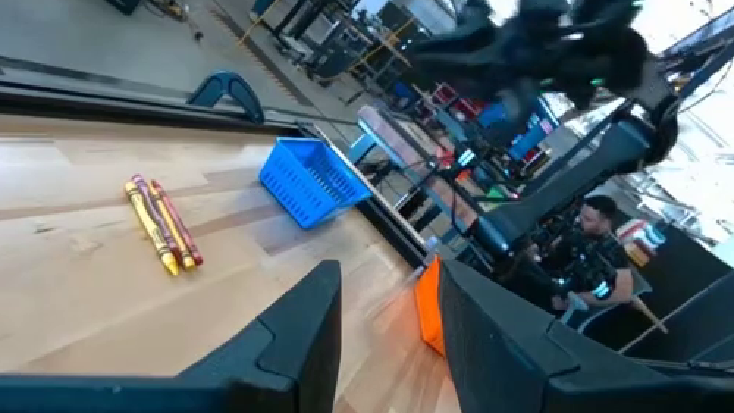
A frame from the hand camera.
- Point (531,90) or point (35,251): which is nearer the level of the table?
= point (35,251)
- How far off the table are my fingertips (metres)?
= 0.189
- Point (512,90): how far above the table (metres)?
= 0.272
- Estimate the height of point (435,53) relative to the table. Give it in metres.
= 0.246
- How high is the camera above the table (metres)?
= 0.227
